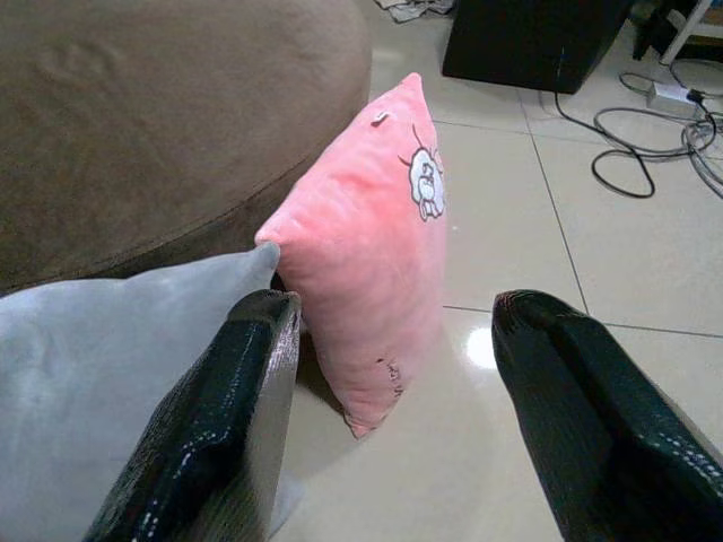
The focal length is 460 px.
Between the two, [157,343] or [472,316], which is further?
[472,316]

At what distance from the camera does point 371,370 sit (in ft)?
1.647

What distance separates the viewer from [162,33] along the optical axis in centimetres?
43.2

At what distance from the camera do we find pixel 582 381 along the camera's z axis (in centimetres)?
6.6

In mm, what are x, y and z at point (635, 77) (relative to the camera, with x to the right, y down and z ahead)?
(788, -547, 1311)

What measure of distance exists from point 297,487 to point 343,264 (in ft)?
1.023

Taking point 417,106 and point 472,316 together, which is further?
point 472,316

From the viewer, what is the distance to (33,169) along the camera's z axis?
1.070 feet

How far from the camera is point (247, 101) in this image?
16.41 inches

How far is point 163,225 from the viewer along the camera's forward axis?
0.356 meters

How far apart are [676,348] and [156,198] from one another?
2.622 ft

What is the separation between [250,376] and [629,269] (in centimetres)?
92.5

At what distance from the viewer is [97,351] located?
26.8 centimetres

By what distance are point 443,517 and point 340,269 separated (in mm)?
349

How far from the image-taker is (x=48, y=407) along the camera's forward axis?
0.261 metres

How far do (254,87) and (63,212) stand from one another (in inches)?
7.88

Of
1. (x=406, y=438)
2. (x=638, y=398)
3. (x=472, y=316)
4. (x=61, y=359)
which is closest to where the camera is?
(x=638, y=398)

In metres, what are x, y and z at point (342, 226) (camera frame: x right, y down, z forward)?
(-0.015, -0.035, 0.387)

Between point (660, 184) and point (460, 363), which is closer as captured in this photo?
point (460, 363)

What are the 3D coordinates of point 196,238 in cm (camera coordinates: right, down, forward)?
(-13.6, -2.4, 37.7)

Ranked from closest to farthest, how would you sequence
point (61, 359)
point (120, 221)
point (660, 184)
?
point (61, 359), point (120, 221), point (660, 184)

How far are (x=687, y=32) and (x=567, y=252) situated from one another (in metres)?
0.959

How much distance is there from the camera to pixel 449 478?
0.570 m
